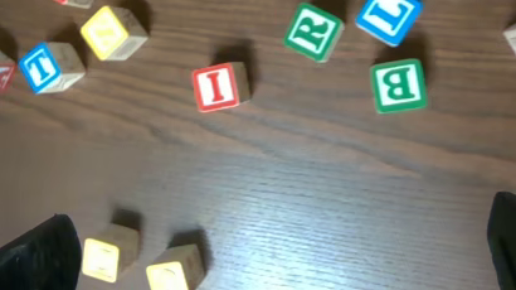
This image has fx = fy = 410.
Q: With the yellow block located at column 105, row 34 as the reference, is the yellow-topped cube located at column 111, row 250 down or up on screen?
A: Down
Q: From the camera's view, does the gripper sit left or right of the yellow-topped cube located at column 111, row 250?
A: Right
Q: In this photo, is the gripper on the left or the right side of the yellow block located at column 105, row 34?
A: Right
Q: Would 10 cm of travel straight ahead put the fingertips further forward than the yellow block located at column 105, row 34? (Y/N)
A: N
